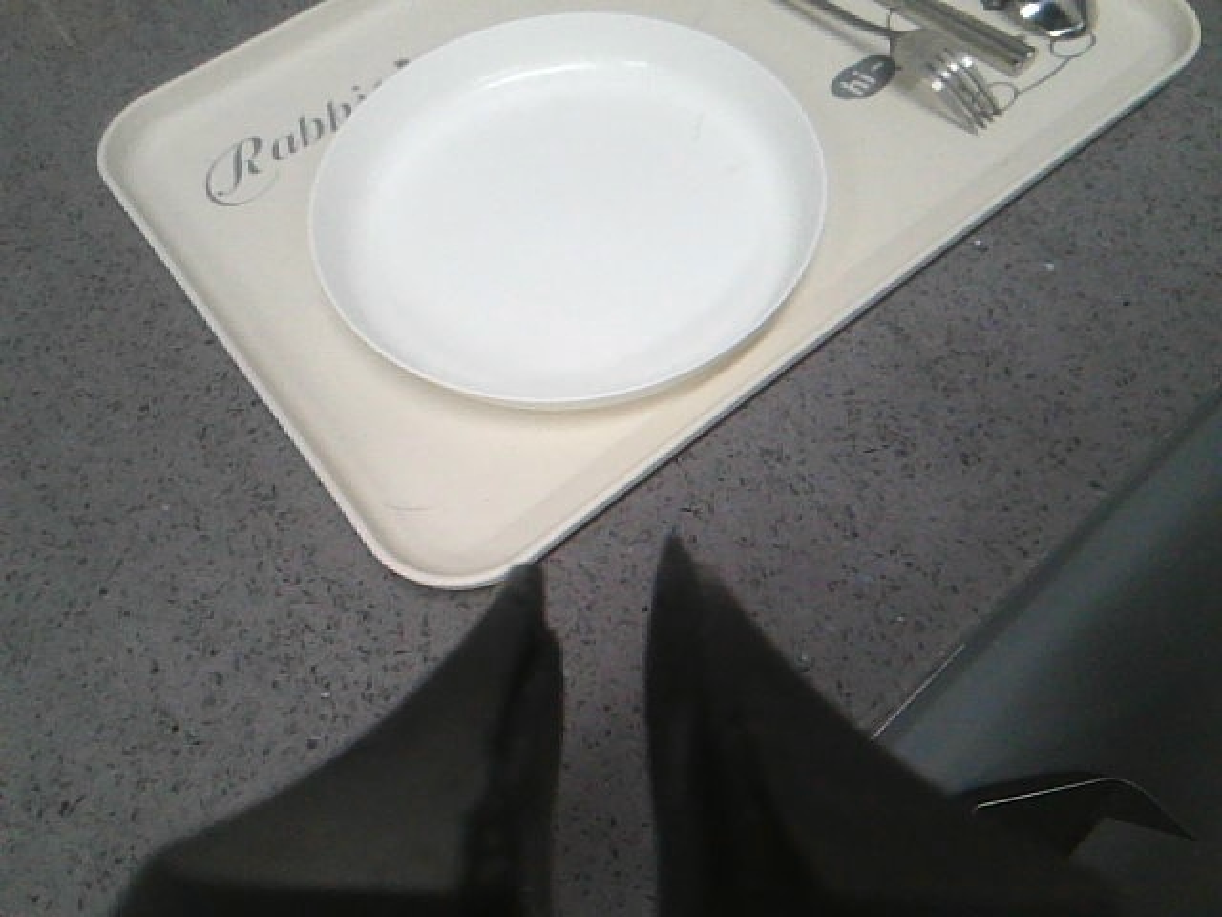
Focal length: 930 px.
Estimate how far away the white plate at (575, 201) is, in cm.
32.9
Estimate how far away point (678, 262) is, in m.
0.333
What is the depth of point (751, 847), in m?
0.069
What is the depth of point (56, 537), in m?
0.300
